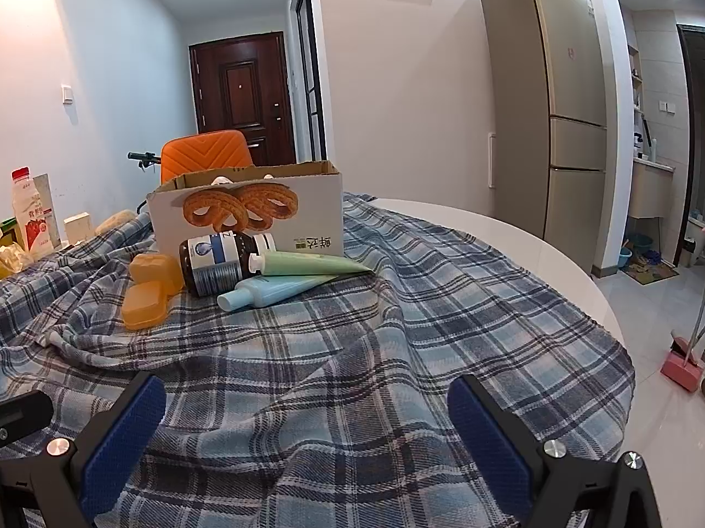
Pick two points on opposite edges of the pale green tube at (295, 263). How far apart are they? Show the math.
Actual span ≈ 10.4 cm
Edges: (249, 263), (360, 263)
Apparent span = 360 - 249 = 111 px
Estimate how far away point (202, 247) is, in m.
0.291
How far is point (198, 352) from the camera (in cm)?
23.1
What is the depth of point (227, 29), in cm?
328.8
